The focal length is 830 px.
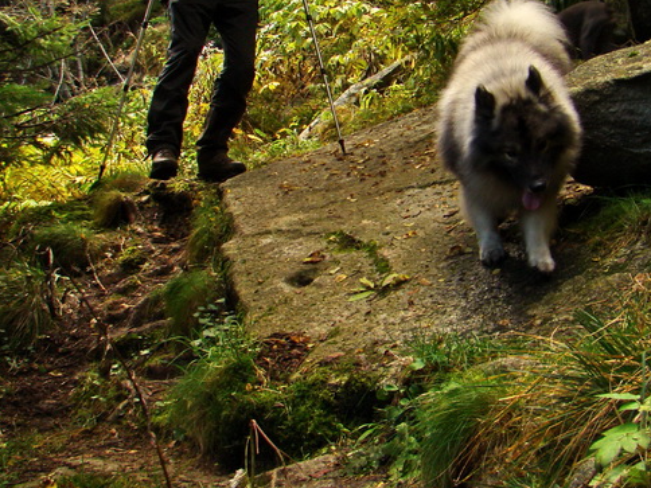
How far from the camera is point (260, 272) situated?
5183mm

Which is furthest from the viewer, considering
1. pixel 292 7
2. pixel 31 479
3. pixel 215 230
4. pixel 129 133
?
pixel 292 7

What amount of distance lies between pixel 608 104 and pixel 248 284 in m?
2.35

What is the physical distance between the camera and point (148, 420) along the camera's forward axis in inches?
95.7

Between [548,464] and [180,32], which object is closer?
[548,464]

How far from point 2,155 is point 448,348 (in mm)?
2580

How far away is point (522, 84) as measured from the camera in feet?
14.2

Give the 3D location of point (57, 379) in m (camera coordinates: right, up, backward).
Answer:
(-1.62, -0.82, -5.23)

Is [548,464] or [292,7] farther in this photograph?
[292,7]

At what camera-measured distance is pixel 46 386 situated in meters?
5.15

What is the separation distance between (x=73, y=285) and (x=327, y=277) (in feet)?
5.88

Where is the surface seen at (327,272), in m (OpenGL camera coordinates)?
(0.02, -0.17, -5.01)

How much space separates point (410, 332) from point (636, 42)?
150 inches

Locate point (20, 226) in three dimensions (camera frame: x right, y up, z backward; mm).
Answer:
(-2435, 147, -6897)

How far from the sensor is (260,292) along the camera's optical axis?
4.93 m

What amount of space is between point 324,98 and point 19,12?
511 cm

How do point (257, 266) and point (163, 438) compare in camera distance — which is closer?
point (163, 438)

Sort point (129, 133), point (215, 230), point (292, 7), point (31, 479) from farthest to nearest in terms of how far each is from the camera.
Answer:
point (292, 7), point (129, 133), point (215, 230), point (31, 479)

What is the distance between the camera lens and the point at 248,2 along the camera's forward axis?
259 inches

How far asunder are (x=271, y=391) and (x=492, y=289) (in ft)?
4.19

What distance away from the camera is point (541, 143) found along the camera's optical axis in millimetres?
4182

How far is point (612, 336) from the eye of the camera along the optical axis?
259 cm

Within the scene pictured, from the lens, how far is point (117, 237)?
6764 mm
